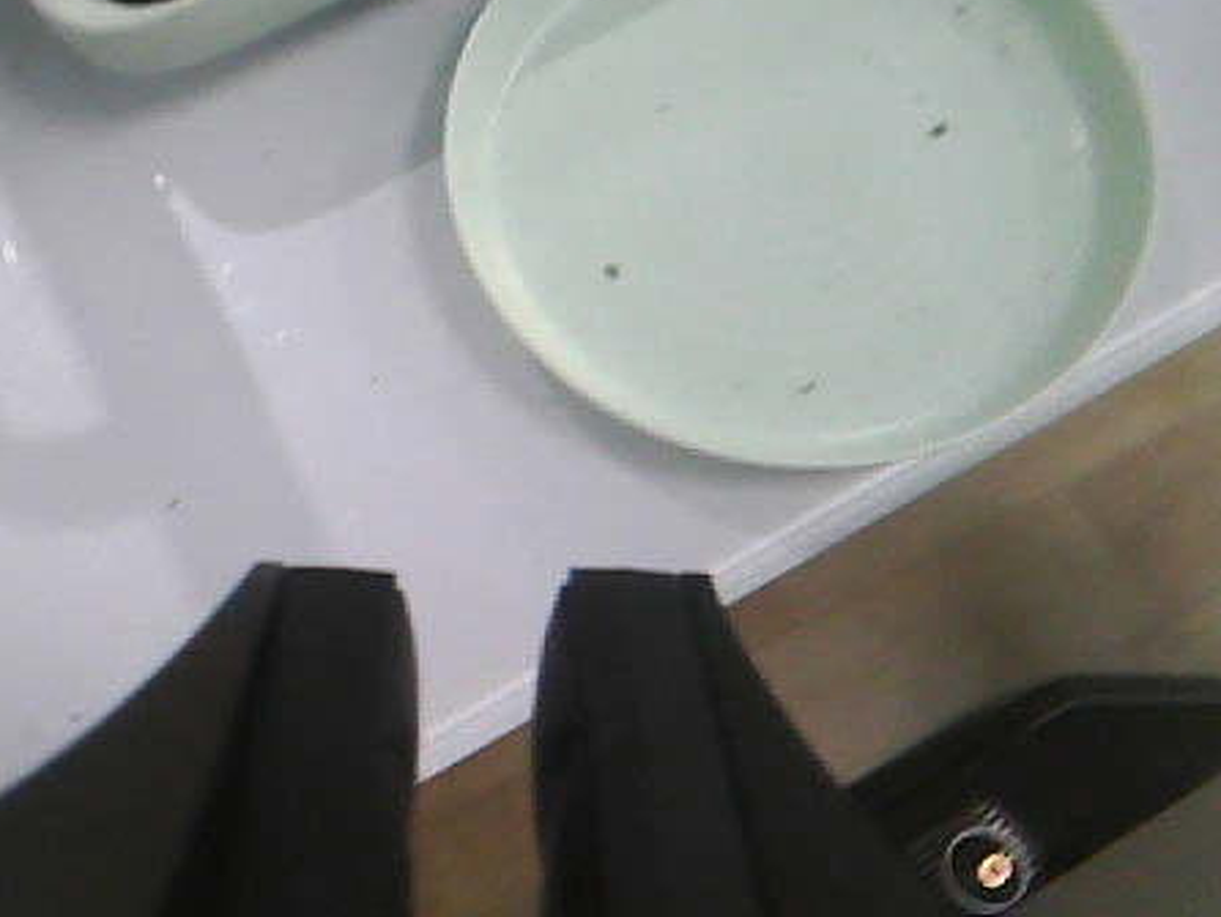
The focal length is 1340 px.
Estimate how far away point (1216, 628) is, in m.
1.078
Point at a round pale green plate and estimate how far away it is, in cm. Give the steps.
Position in the image: (803, 157)
Edge pixels: (447, 162), (1151, 162)
Size in pixels = 1151 - 447 = 704 px
Actual size ~ 18.3 cm
Depth = focal length * actual size / size in pixels = 1340 * 18.3 / 704 = 34.8 cm
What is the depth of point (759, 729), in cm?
9.2
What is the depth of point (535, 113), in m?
0.383
